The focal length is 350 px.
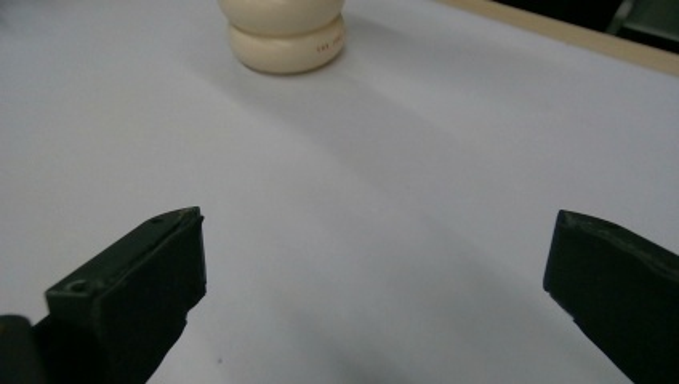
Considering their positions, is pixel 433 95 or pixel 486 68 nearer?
pixel 433 95

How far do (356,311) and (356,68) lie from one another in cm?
21.2

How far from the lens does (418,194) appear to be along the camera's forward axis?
205 millimetres

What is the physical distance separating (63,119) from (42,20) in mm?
205

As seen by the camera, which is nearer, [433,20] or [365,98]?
[365,98]

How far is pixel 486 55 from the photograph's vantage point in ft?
1.010

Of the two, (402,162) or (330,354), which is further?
(402,162)

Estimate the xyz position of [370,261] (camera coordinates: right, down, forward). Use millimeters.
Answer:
(16, 35, 177)

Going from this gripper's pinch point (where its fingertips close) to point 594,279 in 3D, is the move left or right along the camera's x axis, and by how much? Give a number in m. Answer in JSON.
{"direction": "right", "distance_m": 0.046}

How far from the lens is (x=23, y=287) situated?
173 mm

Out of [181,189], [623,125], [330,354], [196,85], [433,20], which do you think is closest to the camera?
[330,354]

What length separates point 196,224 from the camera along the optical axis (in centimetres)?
8.1

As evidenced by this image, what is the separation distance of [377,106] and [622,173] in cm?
16.2

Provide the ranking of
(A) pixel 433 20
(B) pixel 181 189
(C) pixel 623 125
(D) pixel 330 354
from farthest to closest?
(A) pixel 433 20
(C) pixel 623 125
(B) pixel 181 189
(D) pixel 330 354

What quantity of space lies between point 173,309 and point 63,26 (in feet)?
1.427

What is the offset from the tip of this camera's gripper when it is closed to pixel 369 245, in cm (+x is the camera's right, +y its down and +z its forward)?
(0.7, 2.2, 7.1)

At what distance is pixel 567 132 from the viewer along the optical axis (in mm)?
238

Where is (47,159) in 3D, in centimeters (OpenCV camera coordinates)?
(-19.8, -2.2, 23.4)

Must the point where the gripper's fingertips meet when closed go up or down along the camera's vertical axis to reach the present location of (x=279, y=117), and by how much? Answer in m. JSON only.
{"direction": "up", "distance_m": 0.061}

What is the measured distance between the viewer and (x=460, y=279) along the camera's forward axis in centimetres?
16.9

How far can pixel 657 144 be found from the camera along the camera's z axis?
0.745 ft

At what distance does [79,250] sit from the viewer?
0.609 feet

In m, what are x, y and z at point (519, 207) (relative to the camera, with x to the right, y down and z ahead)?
(0.102, 0.009, 0.197)

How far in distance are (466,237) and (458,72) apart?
0.167 meters

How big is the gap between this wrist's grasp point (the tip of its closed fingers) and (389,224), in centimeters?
8.2

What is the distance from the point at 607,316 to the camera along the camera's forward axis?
71mm
